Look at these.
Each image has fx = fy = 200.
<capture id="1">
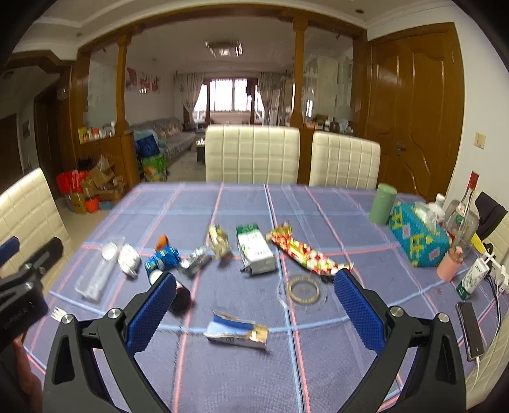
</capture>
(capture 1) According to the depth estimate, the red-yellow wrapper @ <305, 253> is 390 mm from the camera.
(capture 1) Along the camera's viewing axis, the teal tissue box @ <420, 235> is 345 mm out.
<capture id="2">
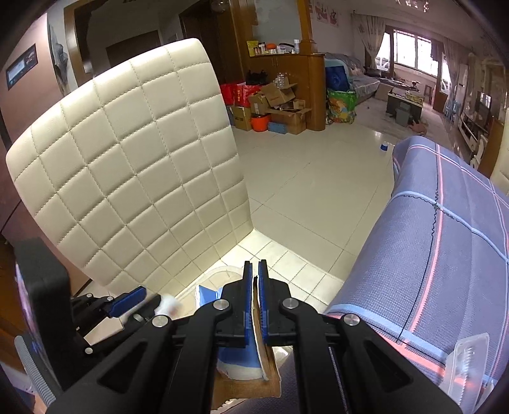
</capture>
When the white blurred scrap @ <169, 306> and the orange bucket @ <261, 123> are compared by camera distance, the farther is the orange bucket.
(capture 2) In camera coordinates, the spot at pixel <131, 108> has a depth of 219 mm.
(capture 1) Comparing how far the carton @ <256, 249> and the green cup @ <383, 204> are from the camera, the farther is the green cup.
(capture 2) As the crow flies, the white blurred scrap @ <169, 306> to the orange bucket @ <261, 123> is 2166 mm.
